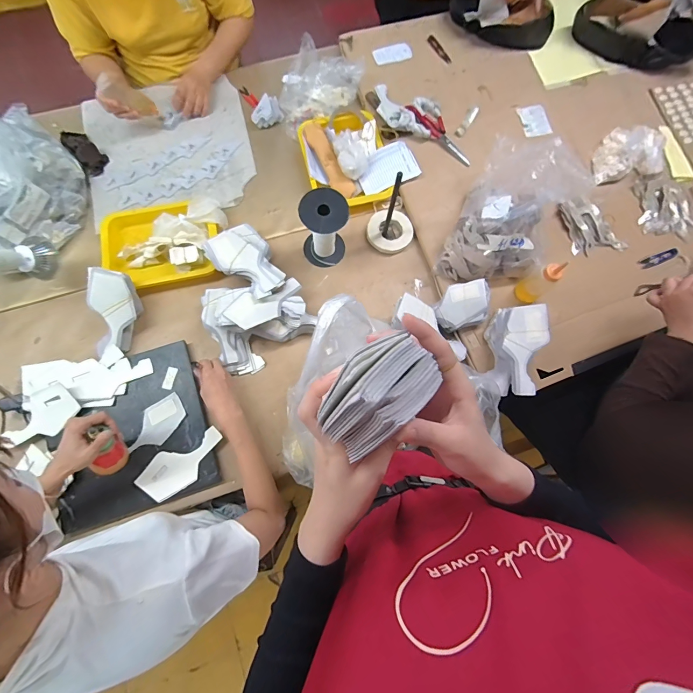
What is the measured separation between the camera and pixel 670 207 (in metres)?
0.85

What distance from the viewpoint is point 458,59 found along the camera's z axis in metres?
0.92

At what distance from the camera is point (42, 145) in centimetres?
79.9

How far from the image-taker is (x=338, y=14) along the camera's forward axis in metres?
1.80

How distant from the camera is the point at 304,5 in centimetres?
177.3

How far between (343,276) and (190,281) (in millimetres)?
348

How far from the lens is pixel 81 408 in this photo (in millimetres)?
702

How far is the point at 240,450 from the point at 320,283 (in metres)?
0.39

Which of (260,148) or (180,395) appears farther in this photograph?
(260,148)

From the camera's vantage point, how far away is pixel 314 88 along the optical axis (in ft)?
2.86

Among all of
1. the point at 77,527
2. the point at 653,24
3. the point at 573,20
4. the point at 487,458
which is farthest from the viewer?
the point at 573,20

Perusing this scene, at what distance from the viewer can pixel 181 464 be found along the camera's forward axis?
702 millimetres

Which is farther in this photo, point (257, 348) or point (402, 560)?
point (257, 348)

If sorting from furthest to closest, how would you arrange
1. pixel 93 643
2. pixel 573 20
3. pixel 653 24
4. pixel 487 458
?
pixel 573 20, pixel 653 24, pixel 93 643, pixel 487 458

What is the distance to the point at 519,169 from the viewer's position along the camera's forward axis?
0.72 m

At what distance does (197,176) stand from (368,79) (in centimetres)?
51.5

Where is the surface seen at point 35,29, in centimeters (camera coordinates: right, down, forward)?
(-142.5, -145.2, 160.9)

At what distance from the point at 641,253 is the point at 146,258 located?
1.15m

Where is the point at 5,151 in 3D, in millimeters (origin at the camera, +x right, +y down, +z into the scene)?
(-682, -390, 702)

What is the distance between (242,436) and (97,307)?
39.8 centimetres

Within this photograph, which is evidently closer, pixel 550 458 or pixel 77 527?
pixel 77 527

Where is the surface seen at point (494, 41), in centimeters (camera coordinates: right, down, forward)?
(39.1, -80.6, 92.8)

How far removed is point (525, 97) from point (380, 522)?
42.25 inches
